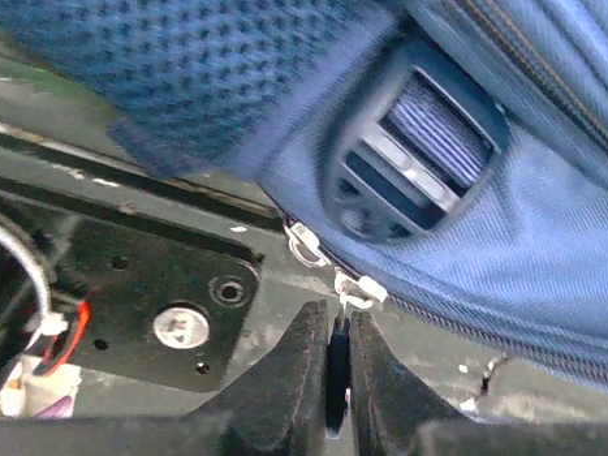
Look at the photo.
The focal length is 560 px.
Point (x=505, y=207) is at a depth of 16.6 cm.
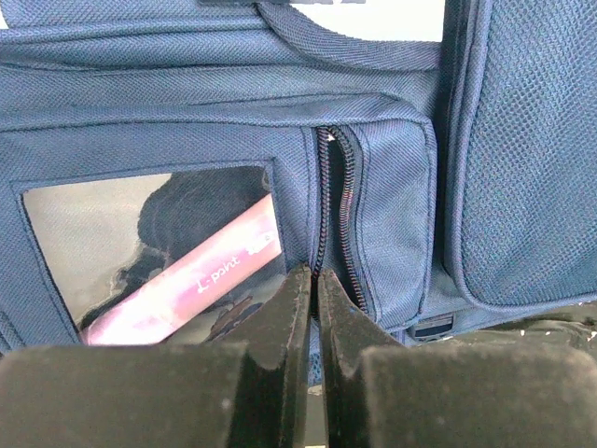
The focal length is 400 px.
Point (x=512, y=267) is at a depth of 17.6 cm.
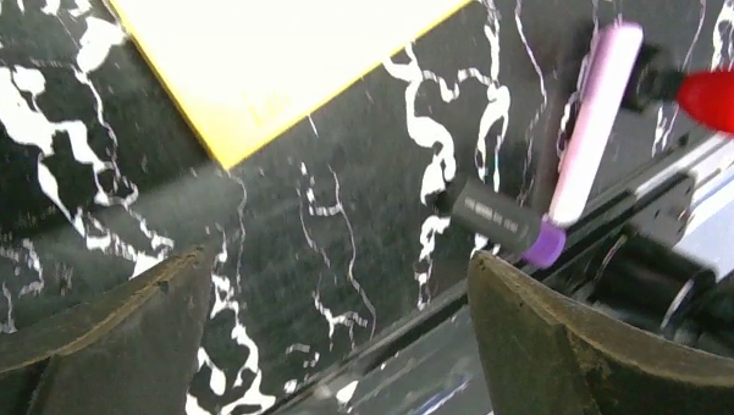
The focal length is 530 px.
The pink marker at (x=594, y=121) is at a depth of 30.1 cm.
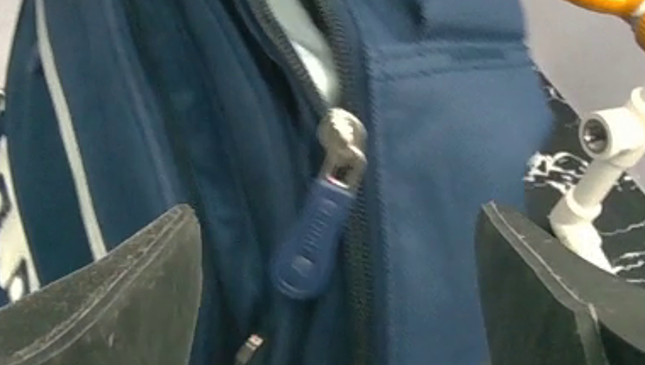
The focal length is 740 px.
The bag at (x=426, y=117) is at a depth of 18.1 cm.
